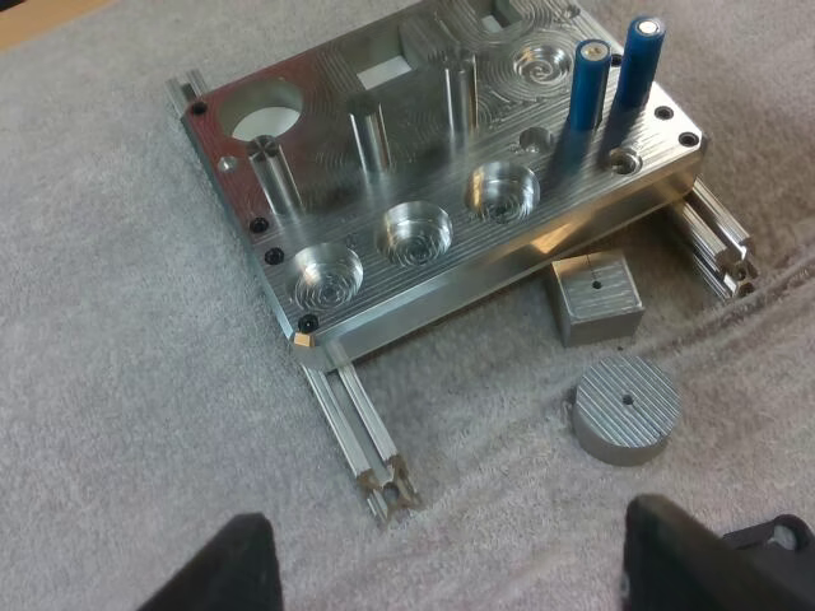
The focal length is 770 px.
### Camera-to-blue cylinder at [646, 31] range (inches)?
15 inches

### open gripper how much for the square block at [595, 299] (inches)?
2 inches

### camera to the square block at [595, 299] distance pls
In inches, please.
16 inches

